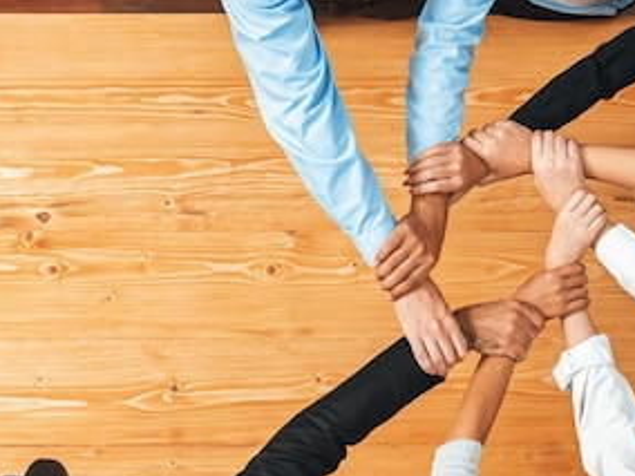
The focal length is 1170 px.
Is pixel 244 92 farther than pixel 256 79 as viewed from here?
Yes

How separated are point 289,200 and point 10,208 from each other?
511 mm

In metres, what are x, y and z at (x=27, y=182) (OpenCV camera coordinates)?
(-0.53, -0.10, 2.15)

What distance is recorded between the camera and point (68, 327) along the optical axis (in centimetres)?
211

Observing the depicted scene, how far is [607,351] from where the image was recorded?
1.82m

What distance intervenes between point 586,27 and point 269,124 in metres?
0.70

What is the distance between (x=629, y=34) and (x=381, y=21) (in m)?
0.47

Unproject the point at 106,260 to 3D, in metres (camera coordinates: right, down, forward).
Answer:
(-0.38, 0.04, 2.13)

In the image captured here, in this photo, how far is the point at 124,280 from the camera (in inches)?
83.5

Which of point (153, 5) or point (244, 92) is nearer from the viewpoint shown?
point (244, 92)

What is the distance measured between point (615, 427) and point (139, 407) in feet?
2.75

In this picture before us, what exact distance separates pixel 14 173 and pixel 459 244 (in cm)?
82

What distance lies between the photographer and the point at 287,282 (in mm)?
2127

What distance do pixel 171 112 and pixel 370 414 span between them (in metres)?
0.70

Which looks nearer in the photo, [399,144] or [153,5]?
[399,144]

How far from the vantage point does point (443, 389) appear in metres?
2.09

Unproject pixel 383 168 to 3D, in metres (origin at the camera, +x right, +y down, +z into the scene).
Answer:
(0.12, -0.13, 2.16)

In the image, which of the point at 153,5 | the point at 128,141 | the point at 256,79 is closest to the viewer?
the point at 256,79

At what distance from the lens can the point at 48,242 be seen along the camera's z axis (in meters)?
2.12

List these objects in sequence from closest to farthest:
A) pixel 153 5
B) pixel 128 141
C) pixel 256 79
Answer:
pixel 256 79
pixel 128 141
pixel 153 5

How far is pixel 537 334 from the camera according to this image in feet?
6.42

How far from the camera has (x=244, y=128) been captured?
216cm

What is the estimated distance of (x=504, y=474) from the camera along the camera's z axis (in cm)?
209
